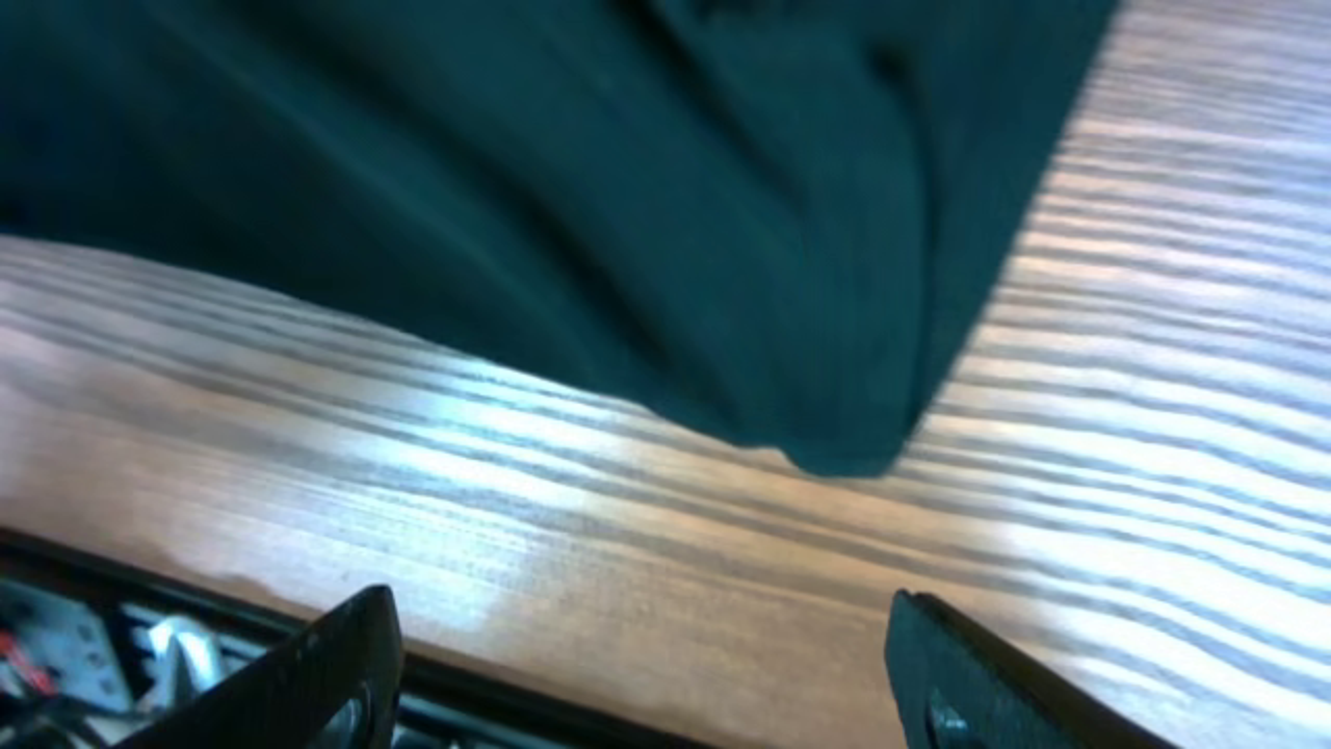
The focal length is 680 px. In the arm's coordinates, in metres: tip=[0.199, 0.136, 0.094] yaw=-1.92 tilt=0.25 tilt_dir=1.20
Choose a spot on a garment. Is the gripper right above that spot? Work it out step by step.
Garment: pixel (672, 198)
Where the gripper would land: (752, 353)
Offset right in the image ≈ -0.023 m
Offset up in the image ≈ 0.040 m
Image right, in the arm's axes = (cos(yaw), sin(yaw)) = (cos(-1.92), sin(-1.92)) = (-0.342, -0.940)
Image up, in the arm's axes = (-sin(yaw), cos(yaw)) = (0.940, -0.342)
Move = offset right * image right + offset up * image up = -0.023 * (-0.342, -0.940) + 0.040 * (0.940, -0.342) = (0.045, 0.008) m
Goal = tip + move = (0.199, 0.136) + (0.045, 0.008) = (0.244, 0.144) m
Length of the move = sqrt(0.045^2 + 0.008^2) = 0.046 m
Lined up (within 0.02 m)? 0.046 >= 0.02, so no
